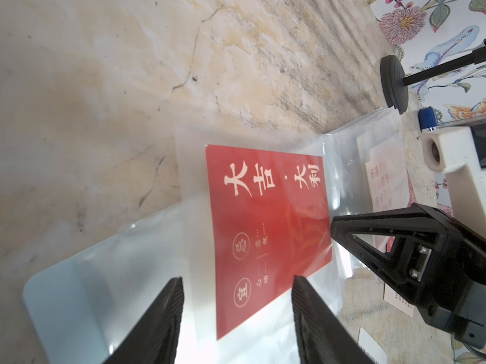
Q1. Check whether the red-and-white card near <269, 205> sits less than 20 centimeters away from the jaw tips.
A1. Yes.

